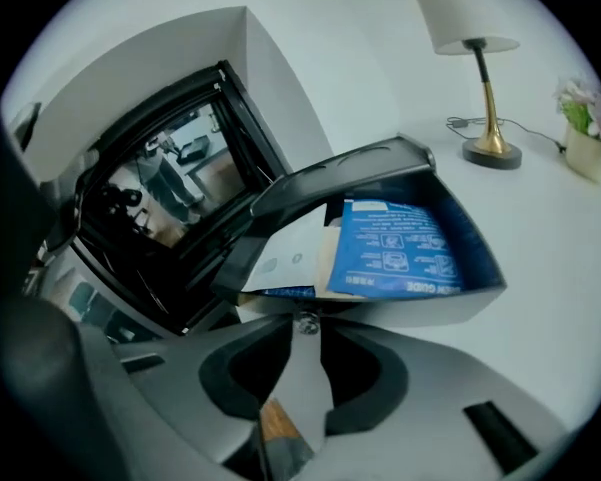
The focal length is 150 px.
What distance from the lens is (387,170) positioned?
134mm

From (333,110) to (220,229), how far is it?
1.017m

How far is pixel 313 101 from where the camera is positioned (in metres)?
0.326

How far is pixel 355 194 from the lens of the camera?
154 millimetres

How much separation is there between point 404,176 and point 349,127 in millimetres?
422

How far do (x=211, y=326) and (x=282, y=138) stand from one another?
0.908m

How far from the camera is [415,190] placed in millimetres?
127

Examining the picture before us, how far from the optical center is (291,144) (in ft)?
1.696

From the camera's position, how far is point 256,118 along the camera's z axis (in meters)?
0.496

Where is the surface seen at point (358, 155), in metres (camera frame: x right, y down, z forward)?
(0.089, -0.133, 0.207)

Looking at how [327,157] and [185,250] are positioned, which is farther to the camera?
[185,250]

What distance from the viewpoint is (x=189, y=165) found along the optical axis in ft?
3.217

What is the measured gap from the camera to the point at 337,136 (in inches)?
15.59

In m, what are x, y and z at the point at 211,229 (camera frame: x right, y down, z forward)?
(-0.664, -0.083, 1.038)

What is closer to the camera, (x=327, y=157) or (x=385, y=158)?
(x=385, y=158)

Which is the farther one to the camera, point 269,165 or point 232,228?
point 232,228

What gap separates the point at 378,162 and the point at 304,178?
12.0cm
